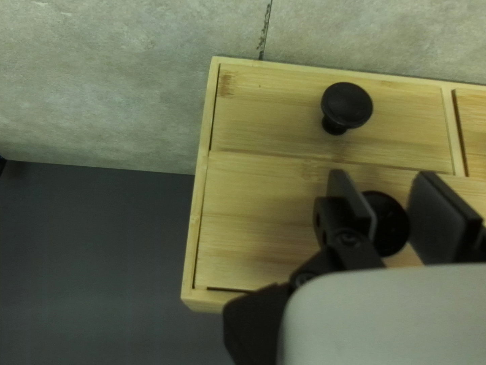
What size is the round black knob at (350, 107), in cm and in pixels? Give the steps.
True size ≈ 2.9 cm
Edges: (322, 109), (372, 106)
Size in the image = √((372 - 322)² + (109 - 106)²) = 50 px
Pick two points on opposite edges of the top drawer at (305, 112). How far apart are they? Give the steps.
True size ≈ 15.2 cm
Edges: (215, 104), (446, 126)
Size in the image = √((446 - 215)² + (126 - 104)²) = 232 px
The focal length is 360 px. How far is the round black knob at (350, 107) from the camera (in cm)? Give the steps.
Distance from the camera = focal length × true size / size in the image = 360 × 2.9 / 50 = 20.9 cm
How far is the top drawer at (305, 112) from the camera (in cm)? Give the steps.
Distance from the camera = focal length × true size / size in the image = 360 × 15.2 / 232 = 23.6 cm
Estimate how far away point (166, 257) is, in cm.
46.6
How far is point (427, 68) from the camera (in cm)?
25.2
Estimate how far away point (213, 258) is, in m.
0.180
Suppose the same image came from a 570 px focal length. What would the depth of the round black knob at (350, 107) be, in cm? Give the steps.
Distance from the camera = focal length × true size / size in the image = 570 × 2.9 / 50 = 33.1 cm
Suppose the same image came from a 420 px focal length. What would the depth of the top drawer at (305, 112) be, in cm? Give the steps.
Distance from the camera = focal length × true size / size in the image = 420 × 15.2 / 232 = 27.5 cm
